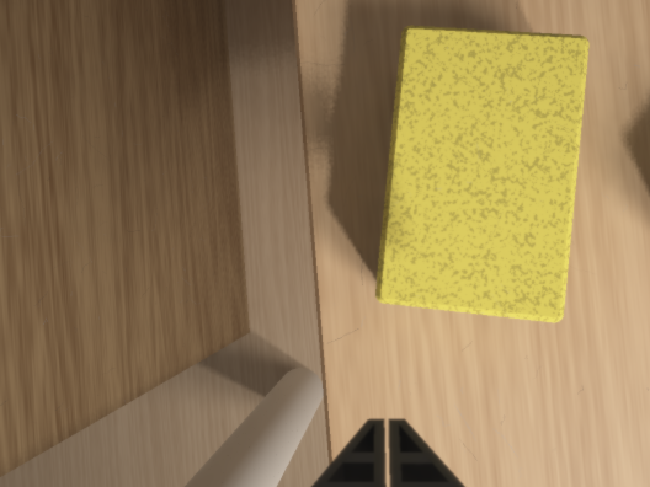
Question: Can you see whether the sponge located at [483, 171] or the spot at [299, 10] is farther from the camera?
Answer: The spot at [299, 10].

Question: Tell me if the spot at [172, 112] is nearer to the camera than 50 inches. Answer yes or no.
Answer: Yes.

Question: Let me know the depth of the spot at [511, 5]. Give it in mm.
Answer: Approx. 190 millimetres.

